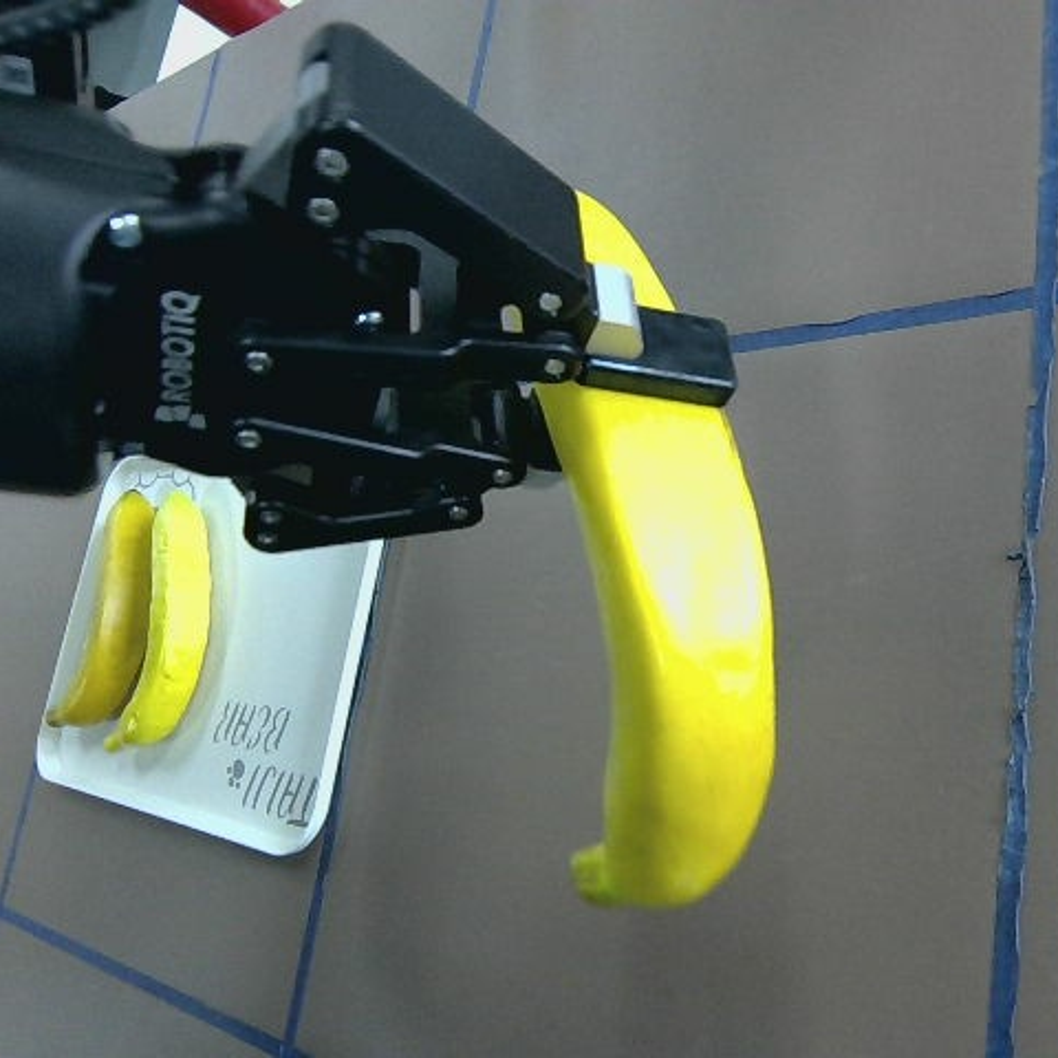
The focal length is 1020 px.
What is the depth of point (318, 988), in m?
0.575
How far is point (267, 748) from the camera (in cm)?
65.6
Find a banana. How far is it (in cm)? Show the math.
Pixel: (655, 474)
Endpoints: (647, 397), (682, 902)
Apparent size = √((682 − 647)² + (902 − 397)²) = 506 px
Real size ≈ 11.5 cm
Depth = focal length × real size ÷ apparent size = 1020 × 11.5 ÷ 506 = 23.2 cm
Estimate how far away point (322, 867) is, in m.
0.599
